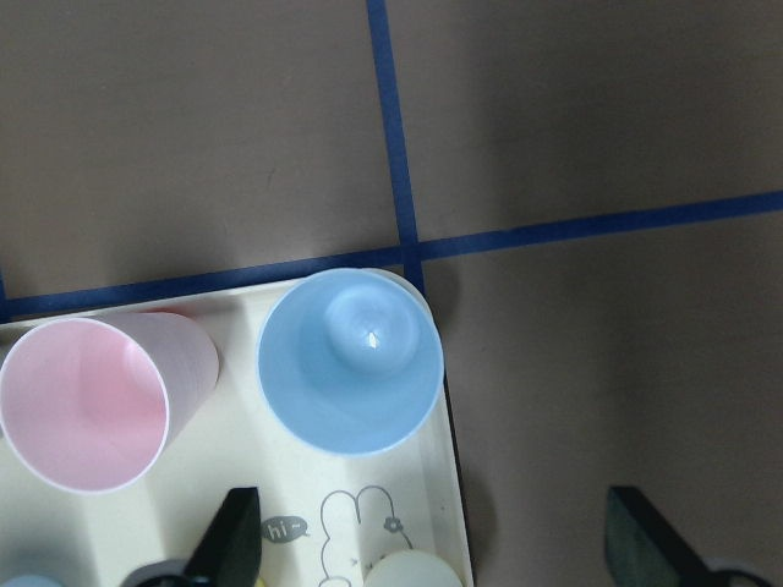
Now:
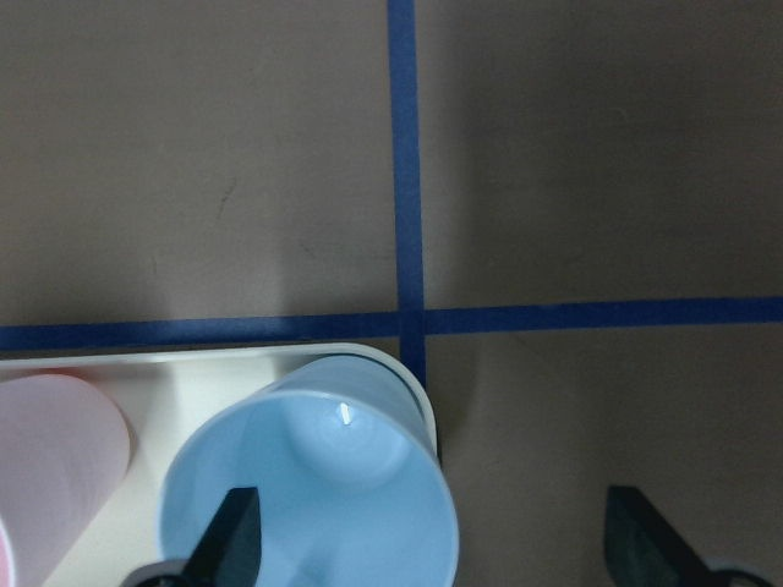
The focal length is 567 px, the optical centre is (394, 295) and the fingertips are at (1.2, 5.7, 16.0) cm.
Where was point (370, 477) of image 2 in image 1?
[393, 365]
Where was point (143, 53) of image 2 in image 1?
[204, 80]
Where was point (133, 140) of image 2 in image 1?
[201, 142]
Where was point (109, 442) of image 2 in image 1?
[204, 355]
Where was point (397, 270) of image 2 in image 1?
[396, 216]
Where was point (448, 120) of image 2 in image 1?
[420, 104]
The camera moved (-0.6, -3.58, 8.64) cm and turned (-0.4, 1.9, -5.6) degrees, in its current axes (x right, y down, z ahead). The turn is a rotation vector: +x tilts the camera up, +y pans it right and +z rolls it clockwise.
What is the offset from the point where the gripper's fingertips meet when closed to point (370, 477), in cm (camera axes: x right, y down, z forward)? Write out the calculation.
Same point in image 1: (393, 365)
Lens distortion: small
With the camera's turn undone = (393, 365) rotated by (0.4, -1.9, 5.6) degrees = (368, 360)
Disparity in y = 360 - 477 = -117 px
Pixels from centre = 360 - 295 = 65 px
Depth = (focal length · move down - pixels from centre · move ahead) / disparity = (567 · (-3.58) - 65 · 8.64) / (-117) = (-2029.86 - 561.6) / (-117) = -2591.46 / (-117) = 22.1 cm
Right of the camera = (x - centre x) · depth / focal length = (370 - 394) · 22.1 / 567 = -0.9 cm
Down from the camera = (y - centre y) · depth / focal length = (477 - 295) · 22.1 / 567 = 7.1 cm
Offset = (right, down, depth) - fingertips = (-0.9, 7.1, 22.1) - (1.2, 5.7, 16.0) = (-2.1, 1.4, 6.1) cm
Between the fingers? no
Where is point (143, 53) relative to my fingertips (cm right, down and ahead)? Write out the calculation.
Same point in image 1: (204, 80)
Lens distortion: small
With the camera's turn undone = (204, 80) rotated by (0.4, -1.9, 5.6) degrees = (205, 54)
Disparity in x = 205 - 143 = 62 px
Pixels from centre = 205 - 394 = -189 px
Depth = (focal length · move right - pixels from centre · move ahead) / disparity = (567 · (-0.6) - (-189) · 8.64) / 62 = (-340.2 - (-1632.96)) / 62 = 1292.76 / 62 = 20.9 cm
Right of the camera = (x - centre x) · depth / focal length = (143 - 394) · 20.9 / 567 = -9.3 cm
Down from the camera = (y - centre y) · depth / focal length = (53 - 295) · 20.9 / 567 = -8.9 cm
Offset = (right, down, depth) - fingertips = (-9.3, -8.9, 20.9) - (1.2, 5.7, 16.0) = (-10.5, -14.6, 4.9) cm
Between the fingers? no
